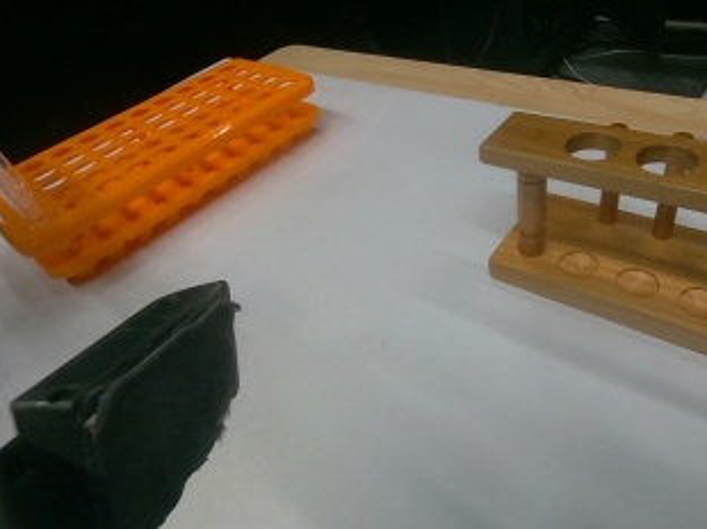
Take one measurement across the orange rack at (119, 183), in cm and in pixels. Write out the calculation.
Physical size ~ 23.4 cm
Edge pixels: (10, 242), (312, 90)
Apparent size = sqrt((312 - 10)**2 + (242 - 90)**2) = 338 px
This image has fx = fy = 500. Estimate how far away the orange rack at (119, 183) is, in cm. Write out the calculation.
Depth = focal length * physical size / apparent size = 500 * 23.4 / 338 = 34.6 cm
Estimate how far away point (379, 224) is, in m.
0.332
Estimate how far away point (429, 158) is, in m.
0.381
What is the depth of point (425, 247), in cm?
30.8
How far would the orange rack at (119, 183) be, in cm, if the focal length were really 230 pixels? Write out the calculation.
Depth = focal length * physical size / apparent size = 230 * 23.4 / 338 = 15.9 cm
